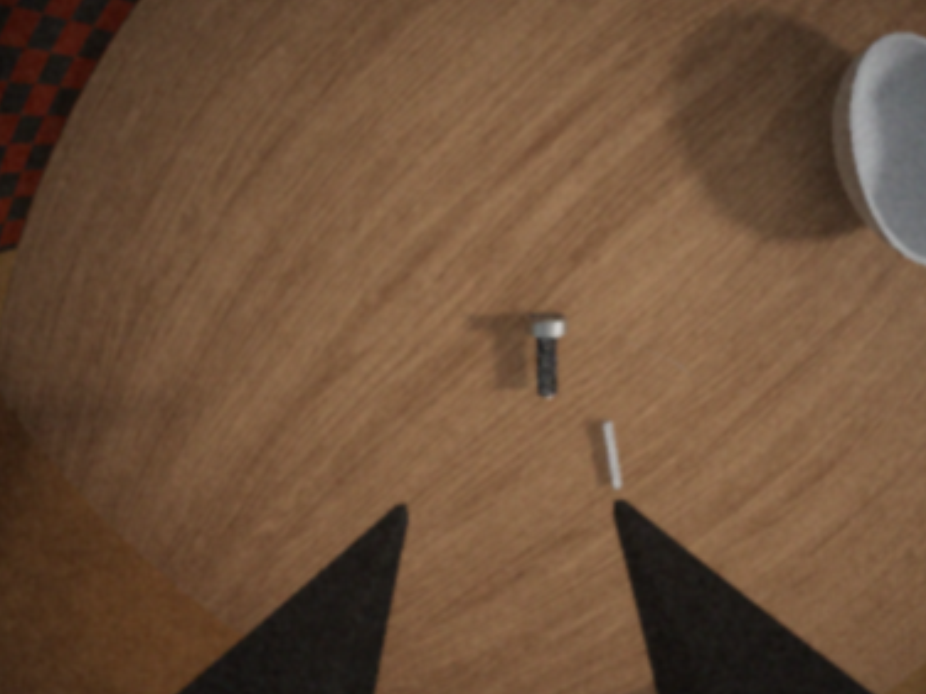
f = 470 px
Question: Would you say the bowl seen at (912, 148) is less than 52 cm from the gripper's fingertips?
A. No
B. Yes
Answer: B. Yes

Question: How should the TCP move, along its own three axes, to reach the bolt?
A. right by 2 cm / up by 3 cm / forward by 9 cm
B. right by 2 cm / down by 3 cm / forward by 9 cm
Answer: A. right by 2 cm / up by 3 cm / forward by 9 cm

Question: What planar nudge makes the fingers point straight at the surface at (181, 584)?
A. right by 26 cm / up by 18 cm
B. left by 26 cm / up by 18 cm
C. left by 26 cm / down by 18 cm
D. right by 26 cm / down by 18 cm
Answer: C. left by 26 cm / down by 18 cm

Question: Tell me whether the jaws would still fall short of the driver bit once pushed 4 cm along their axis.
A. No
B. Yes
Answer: B. Yes

